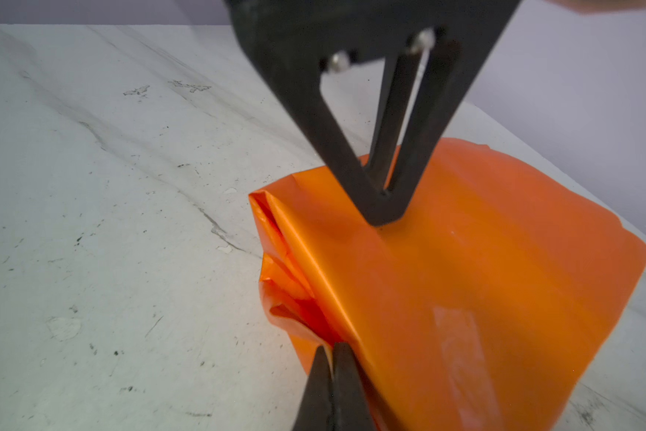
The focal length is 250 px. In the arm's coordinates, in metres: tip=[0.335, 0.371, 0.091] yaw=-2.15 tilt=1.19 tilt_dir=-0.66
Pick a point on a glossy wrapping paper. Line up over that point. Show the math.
Glossy wrapping paper: pixel (473, 298)
Where the gripper would land: (331, 358)
Gap right in the image ~ 0.059 m
Gap up in the image ~ 0.022 m
Image right, in the arm's axes = (cos(yaw), sin(yaw)) = (cos(-2.15), sin(-2.15)) = (-0.547, -0.837)
Image up, in the arm's axes = (-sin(yaw), cos(yaw)) = (0.837, -0.547)
Move = gap right * image right + gap up * image up = 0.059 * (-0.547, -0.837) + 0.022 * (0.837, -0.547) = (-0.014, -0.061) m
Goal = tip + move = (0.335, 0.371) + (-0.014, -0.061) = (0.321, 0.310) m
Length of the move = sqrt((-0.014)**2 + (-0.061)**2) = 0.063 m
Lined up before the move (within 0.02 m)? 0.063 >= 0.02, so no
